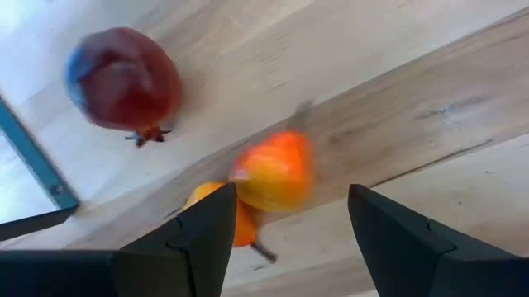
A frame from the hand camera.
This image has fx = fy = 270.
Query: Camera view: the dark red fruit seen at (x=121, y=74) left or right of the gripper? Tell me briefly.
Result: Looks like left.
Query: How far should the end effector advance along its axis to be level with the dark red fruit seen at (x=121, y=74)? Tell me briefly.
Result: The dark red fruit seen at (x=121, y=74): 2.1 cm.
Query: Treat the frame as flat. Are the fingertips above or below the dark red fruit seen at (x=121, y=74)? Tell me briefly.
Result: In the frame, the fingertips are below the dark red fruit seen at (x=121, y=74).
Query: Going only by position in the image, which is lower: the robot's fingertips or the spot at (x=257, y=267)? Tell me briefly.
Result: In the image, the spot at (x=257, y=267) appears lower than the robot's fingertips.
